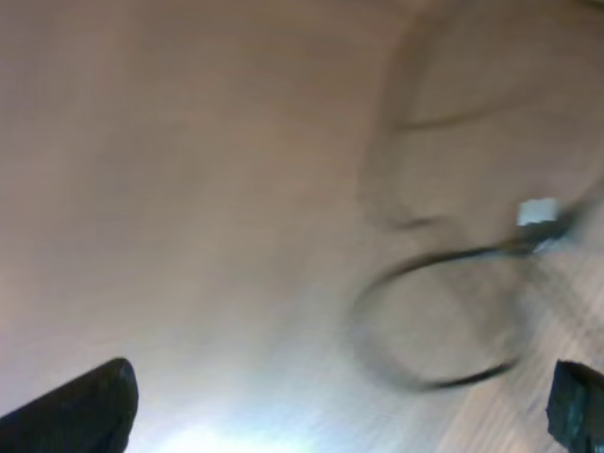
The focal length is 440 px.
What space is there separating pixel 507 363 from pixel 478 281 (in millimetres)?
48

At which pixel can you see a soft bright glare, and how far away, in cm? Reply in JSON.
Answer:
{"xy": [226, 445], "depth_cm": 30.0}

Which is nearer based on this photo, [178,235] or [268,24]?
[268,24]

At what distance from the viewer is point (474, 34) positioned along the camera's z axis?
0.236 meters

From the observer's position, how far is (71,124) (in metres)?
0.352

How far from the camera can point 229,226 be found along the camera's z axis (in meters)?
0.299

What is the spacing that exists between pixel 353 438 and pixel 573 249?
6.69 inches

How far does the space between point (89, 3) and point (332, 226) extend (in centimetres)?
25.8

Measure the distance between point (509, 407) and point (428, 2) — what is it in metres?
0.236

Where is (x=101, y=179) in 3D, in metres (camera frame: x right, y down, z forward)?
(-0.147, -0.035, 0.341)

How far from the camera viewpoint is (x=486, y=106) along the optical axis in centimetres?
23.4

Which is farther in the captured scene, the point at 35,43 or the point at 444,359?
the point at 35,43

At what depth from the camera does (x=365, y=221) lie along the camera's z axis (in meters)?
0.262

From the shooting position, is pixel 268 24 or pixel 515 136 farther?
pixel 268 24

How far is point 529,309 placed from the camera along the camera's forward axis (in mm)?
226

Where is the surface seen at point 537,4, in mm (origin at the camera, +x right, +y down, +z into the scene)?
(129, -122, 223)

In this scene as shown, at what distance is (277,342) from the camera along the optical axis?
285 millimetres

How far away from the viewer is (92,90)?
0.345 metres
